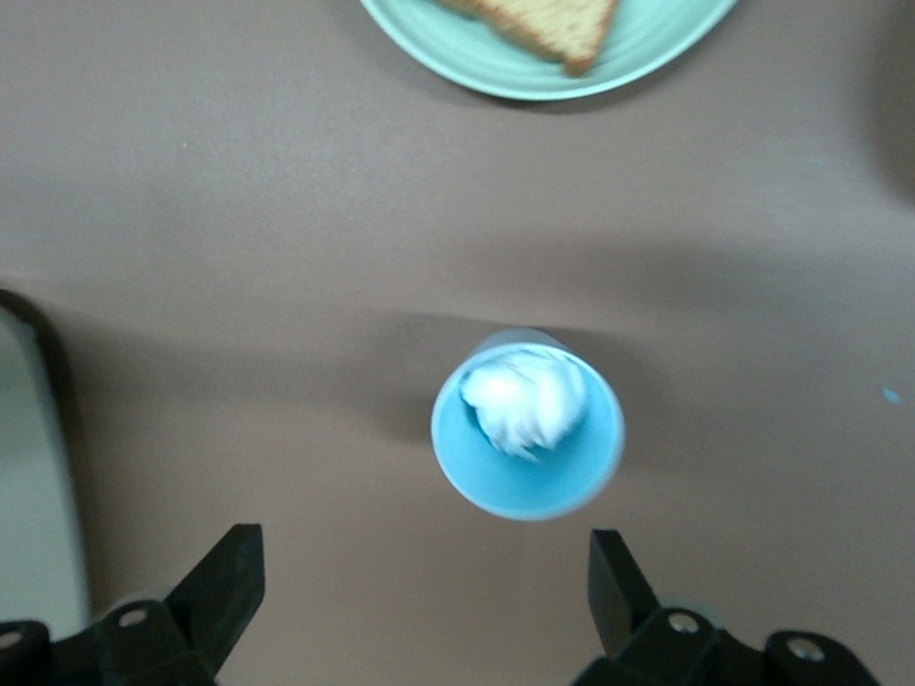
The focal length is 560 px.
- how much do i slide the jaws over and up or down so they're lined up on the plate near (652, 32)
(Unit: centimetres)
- Right by 9.8 centimeters, then up by 19.9 centimeters
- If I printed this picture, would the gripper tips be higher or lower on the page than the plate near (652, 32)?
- Lower
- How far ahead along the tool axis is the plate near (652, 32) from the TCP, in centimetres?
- About 10.6 centimeters
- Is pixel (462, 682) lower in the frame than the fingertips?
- Yes
